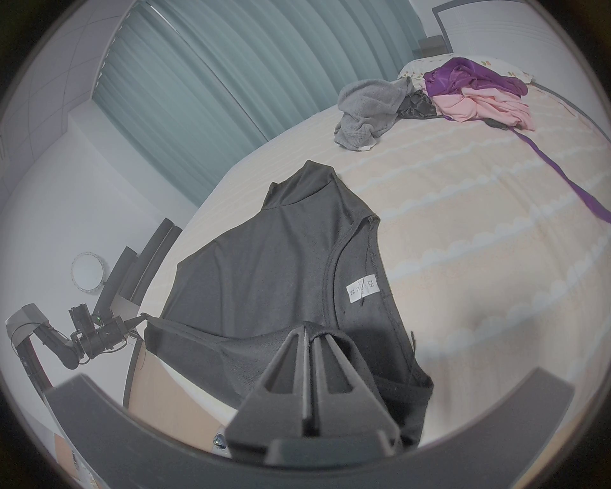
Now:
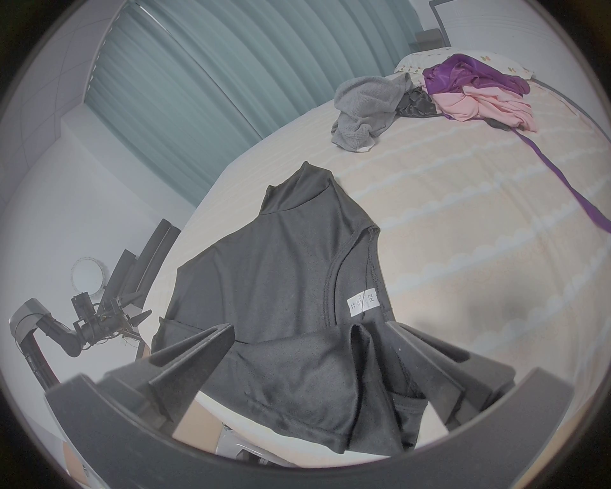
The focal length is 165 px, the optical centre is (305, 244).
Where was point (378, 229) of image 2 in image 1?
[378, 219]
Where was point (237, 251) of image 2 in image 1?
[238, 244]
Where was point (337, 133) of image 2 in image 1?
[340, 133]
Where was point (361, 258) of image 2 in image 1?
[361, 246]
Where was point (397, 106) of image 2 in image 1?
[398, 108]
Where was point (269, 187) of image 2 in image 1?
[272, 184]
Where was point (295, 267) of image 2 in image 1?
[295, 257]
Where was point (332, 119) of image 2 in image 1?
[336, 121]
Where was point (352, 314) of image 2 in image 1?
[352, 300]
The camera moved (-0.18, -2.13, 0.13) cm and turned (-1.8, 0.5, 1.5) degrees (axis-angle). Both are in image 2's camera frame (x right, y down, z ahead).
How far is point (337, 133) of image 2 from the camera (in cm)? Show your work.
Same point in image 1: (340, 133)
Lens distortion: too large to triangulate
Estimated depth ≈ 33.4 cm
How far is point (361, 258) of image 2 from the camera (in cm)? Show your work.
Same point in image 1: (361, 246)
Lens distortion: small
With the camera's turn undone = (361, 246) rotated by (1.8, -0.5, -1.5) degrees = (359, 239)
Parallax in y = 239 - 258 = -19 px
Pixels from centre = 239 - 244 = -5 px
Depth = (focal length · move down - pixels from centre · move ahead) / parallax = (165 · (-2.13) - (-5) · 0.13) / (-19) = (-351.45 - (-0.65)) / (-19) = -350.8 / (-19) = 18.5 cm
